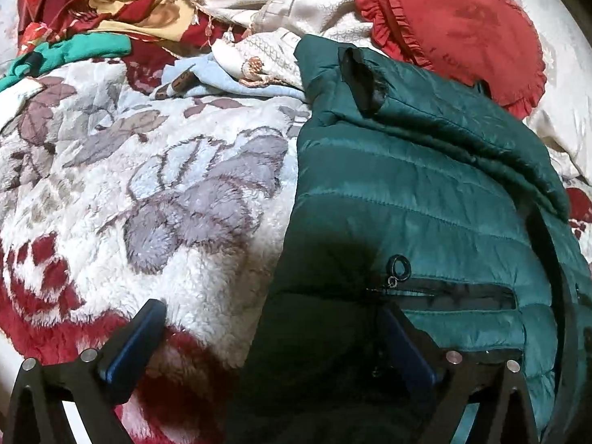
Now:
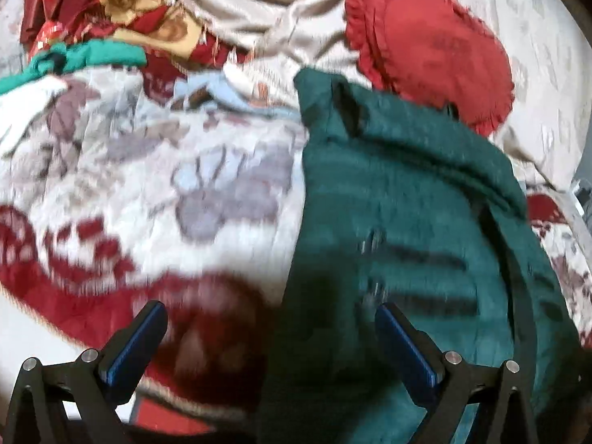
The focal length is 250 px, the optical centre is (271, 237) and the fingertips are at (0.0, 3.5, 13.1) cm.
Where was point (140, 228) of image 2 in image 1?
[87, 250]
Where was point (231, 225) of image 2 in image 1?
[185, 246]
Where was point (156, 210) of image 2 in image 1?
[106, 225]
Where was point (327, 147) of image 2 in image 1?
[334, 128]
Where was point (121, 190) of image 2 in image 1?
[77, 200]
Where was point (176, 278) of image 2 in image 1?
[118, 314]
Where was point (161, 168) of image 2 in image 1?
[122, 169]
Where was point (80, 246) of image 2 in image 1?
[33, 270]
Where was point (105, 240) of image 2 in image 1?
[53, 265]
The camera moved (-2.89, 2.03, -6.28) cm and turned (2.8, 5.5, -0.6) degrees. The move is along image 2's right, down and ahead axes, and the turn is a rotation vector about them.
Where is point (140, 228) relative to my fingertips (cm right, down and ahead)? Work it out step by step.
Match in image 1: (87, 250)
Lens distortion: too large to triangulate
Depth by eye ≈ 18.5 cm
Right of the camera ≈ -10.7 cm
Down from the camera ≈ -0.7 cm
From the fingertips = (right, down, depth) − fingertips = (-10.7, -0.7, 18.5) − (0.0, 3.5, 13.1) = (-10.7, -4.2, 5.4) cm
Between the fingers? no
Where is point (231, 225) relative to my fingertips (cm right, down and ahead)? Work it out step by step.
Match in image 1: (185, 246)
Lens distortion: small
Without the rotation = (185, 246) rotated by (-2.8, -5.5, 0.6) degrees = (157, 258)
Disparity in x = 157 − 231 = -74 px
Pixels from centre = 157 − 271 = -114 px
Depth = (focal length × move right − pixels from centre × move ahead) / disparity = (250 × (-2.89) − (-114) × (-6.28)) / (-74) = (-722.5 − 715.92) / (-74) = -1438.42 / (-74) = 19.4 cm
Right of the camera = (x − centre x) × depth / focal length = (231 − 271) × 19.4 / 250 = -3.1 cm
Down from the camera = (y − centre y) × depth / focal length = (225 − 237) × 19.4 / 250 = -0.9 cm
From the fingertips = (right, down, depth) − fingertips = (-3.1, -0.9, 19.4) − (0.0, 3.5, 13.1) = (-3.1, -4.4, 6.3) cm
Between the fingers? no
